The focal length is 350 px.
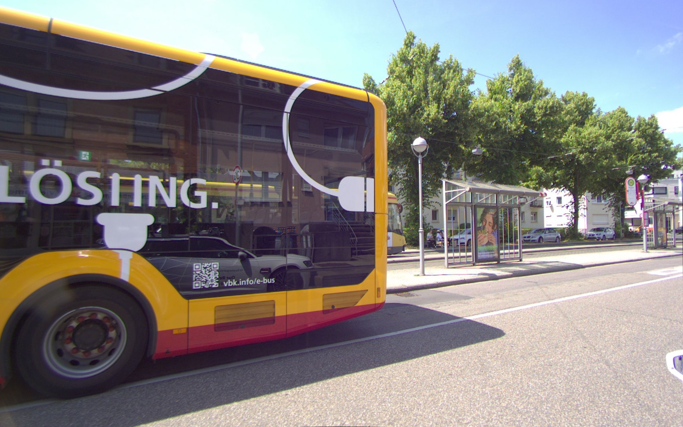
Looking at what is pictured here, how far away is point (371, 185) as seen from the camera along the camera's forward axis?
4.55 meters

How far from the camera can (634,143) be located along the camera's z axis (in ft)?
117

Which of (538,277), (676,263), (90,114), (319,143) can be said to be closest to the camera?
(90,114)

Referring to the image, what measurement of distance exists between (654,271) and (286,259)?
11.6 metres

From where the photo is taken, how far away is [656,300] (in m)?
6.50

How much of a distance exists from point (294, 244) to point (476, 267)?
824 cm

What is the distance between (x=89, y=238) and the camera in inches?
118

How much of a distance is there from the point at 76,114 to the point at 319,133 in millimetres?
2387

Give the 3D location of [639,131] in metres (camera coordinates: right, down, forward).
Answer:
(30.54, -8.36, 36.22)

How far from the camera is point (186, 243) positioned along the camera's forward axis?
3465 mm

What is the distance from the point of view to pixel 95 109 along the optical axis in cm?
322

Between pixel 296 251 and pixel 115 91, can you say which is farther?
pixel 296 251

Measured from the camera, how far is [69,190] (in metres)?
3.19

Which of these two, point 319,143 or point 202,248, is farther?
point 319,143

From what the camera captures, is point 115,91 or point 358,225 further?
point 358,225

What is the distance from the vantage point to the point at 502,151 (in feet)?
91.9

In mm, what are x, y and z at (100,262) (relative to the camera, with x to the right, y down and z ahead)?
(-2148, 394, 3083)

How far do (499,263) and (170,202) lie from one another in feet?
35.1

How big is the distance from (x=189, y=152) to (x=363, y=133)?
6.82 feet

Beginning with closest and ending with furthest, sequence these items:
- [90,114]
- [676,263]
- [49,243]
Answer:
[49,243]
[90,114]
[676,263]

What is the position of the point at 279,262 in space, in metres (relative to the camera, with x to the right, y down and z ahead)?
(-0.71, 0.49, 3.85)

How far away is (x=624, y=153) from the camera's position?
36.6 meters

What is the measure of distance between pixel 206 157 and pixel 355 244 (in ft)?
9.15
